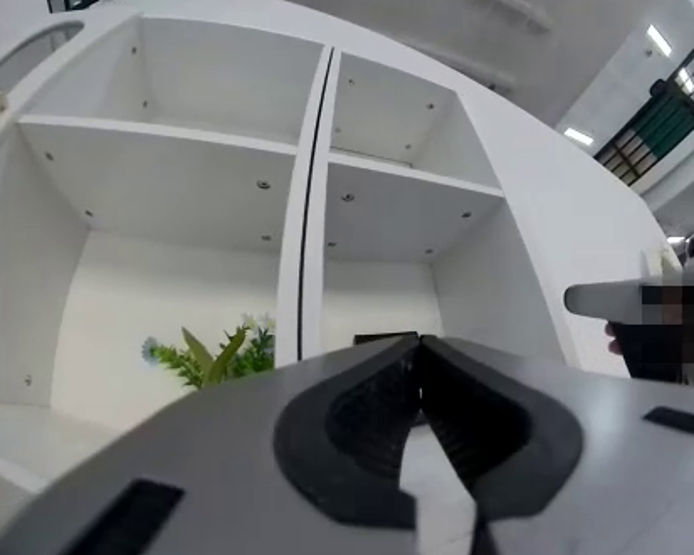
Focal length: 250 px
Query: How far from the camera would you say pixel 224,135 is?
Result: roughly 9.2 inches
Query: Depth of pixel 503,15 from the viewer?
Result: roughly 83.8 inches
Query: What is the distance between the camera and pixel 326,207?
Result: roughly 12.9 inches
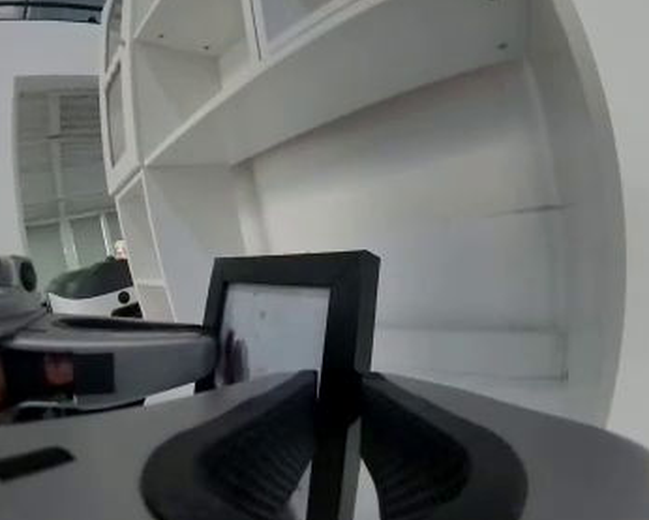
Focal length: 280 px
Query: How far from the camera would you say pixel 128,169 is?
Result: roughly 22.1 inches
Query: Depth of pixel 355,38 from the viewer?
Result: roughly 9.6 inches
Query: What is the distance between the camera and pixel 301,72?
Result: roughly 11.9 inches
